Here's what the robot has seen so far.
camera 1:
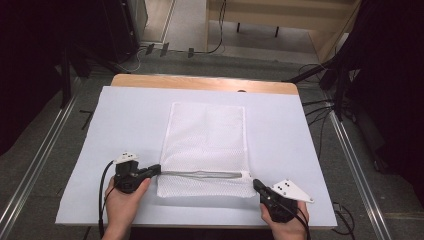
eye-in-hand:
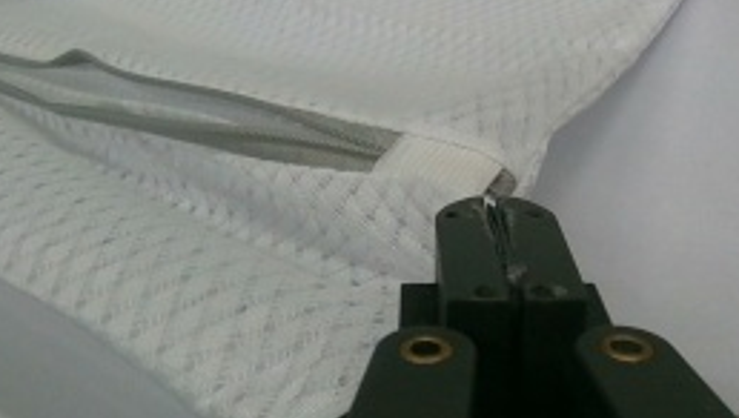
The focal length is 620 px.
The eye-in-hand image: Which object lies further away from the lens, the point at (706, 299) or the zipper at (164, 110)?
the zipper at (164, 110)
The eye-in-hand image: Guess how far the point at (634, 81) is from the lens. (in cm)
roughly 21.9 cm
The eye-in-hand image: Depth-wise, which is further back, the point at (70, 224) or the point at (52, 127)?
the point at (52, 127)
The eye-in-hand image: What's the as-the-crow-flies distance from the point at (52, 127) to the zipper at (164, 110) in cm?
roughly 4.4 cm
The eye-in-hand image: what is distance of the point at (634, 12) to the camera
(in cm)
roughly 24.2 cm
